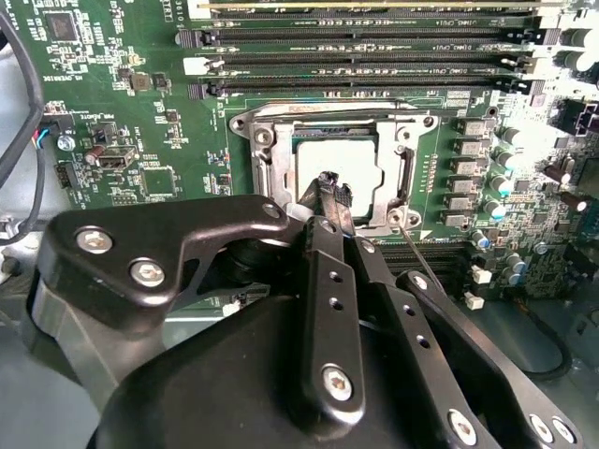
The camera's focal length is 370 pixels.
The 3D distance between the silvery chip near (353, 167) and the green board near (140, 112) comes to 0.11 meters.
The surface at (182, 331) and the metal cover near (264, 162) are 0.11 meters apart.
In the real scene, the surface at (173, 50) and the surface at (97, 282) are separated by 0.13 meters, point to point.
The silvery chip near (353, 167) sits 0.19 meters from the camera.
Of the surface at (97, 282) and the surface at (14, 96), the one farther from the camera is the surface at (14, 96).
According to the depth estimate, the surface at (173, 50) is 0.17 meters from the camera.
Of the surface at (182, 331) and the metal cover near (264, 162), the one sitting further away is the surface at (182, 331).
